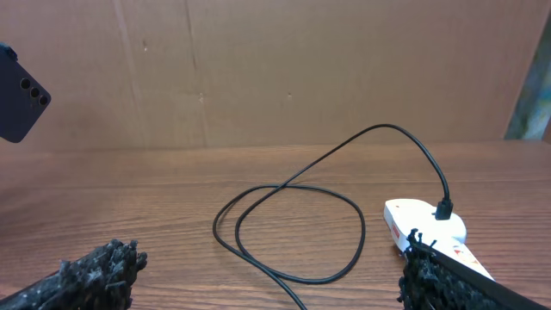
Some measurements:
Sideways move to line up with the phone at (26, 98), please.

About 29.6 cm to the left.

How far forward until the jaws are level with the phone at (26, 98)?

Close to 25.3 cm.

